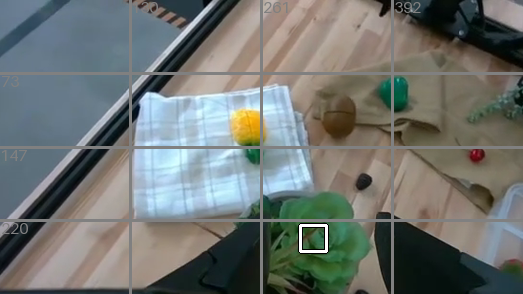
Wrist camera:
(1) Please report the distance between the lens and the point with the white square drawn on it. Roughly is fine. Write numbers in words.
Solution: thirty centimetres
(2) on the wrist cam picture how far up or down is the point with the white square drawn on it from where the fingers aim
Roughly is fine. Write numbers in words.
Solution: down: ten centimetres
